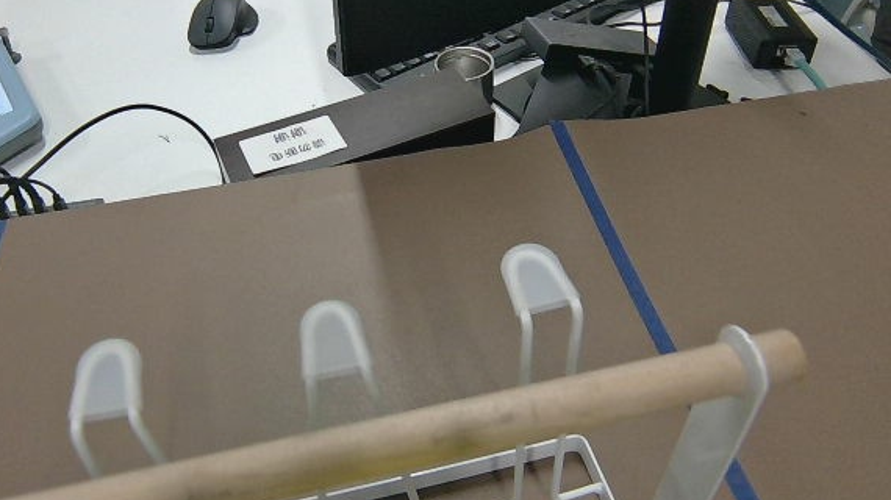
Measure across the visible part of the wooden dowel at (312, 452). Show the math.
Real size ≈ 1.3 cm
Edge pixels: (309, 434), (320, 487)
Apparent size = √((320 − 309)² + (487 − 434)²) = 54 px
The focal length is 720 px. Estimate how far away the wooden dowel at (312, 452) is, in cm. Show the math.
Depth = focal length × real size / apparent size = 720 × 1.3 / 54 = 17.3 cm
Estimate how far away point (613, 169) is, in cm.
49.6
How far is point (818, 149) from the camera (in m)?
0.50
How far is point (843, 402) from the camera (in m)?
0.36
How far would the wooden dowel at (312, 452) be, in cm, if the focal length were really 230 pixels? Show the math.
Depth = focal length × real size / apparent size = 230 × 1.3 / 54 = 5.5 cm
